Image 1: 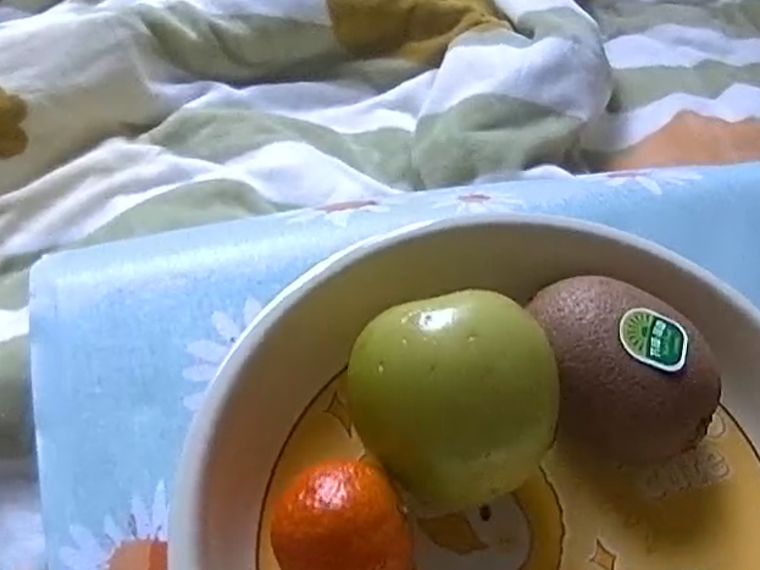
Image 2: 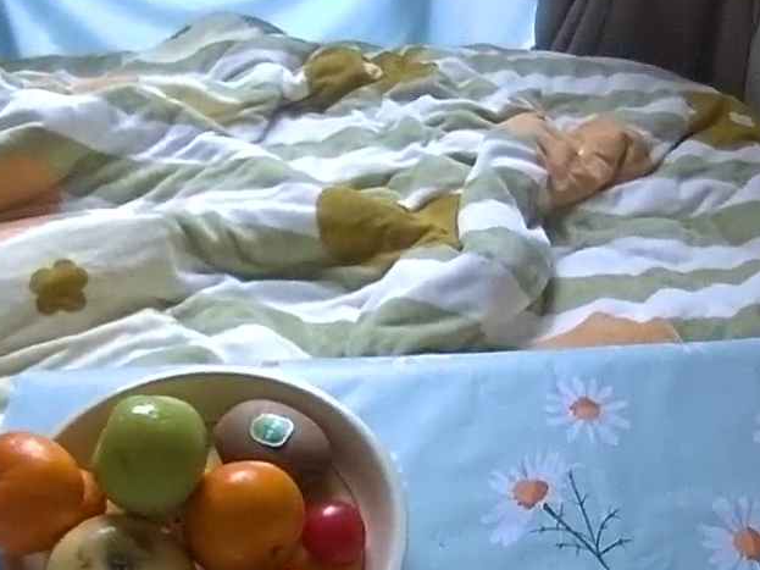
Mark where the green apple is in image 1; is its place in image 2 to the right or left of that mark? Left
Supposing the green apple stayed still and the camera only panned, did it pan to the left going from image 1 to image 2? No
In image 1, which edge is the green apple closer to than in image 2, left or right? Right
